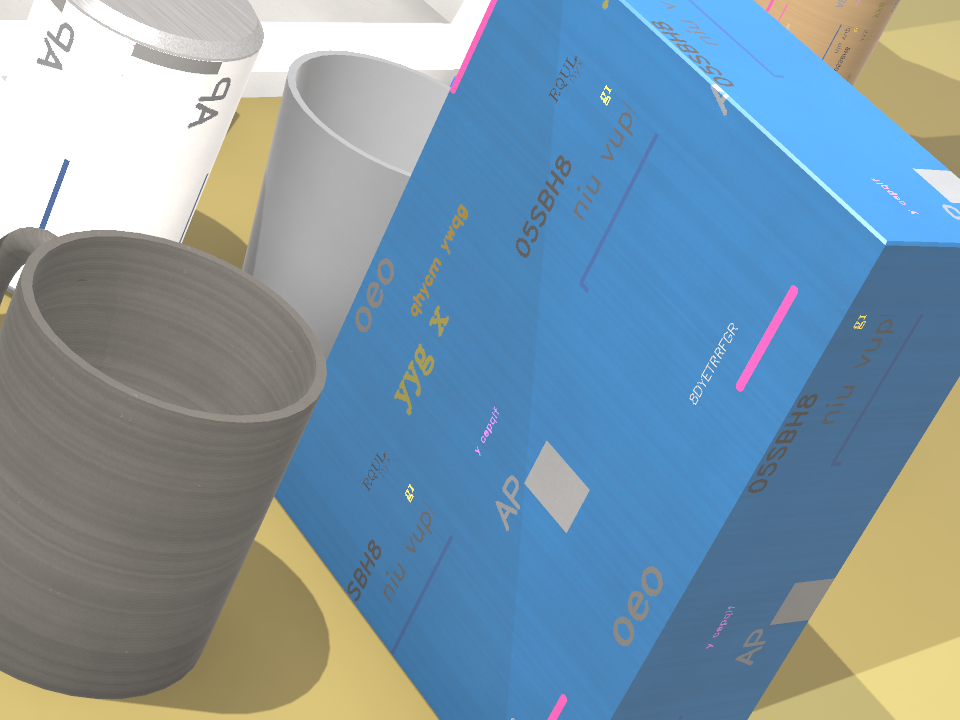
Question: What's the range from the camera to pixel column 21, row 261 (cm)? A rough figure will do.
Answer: 67

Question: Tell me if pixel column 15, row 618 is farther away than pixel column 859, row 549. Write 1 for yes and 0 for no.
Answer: 0

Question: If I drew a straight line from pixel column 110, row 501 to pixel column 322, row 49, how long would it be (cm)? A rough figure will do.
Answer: 46

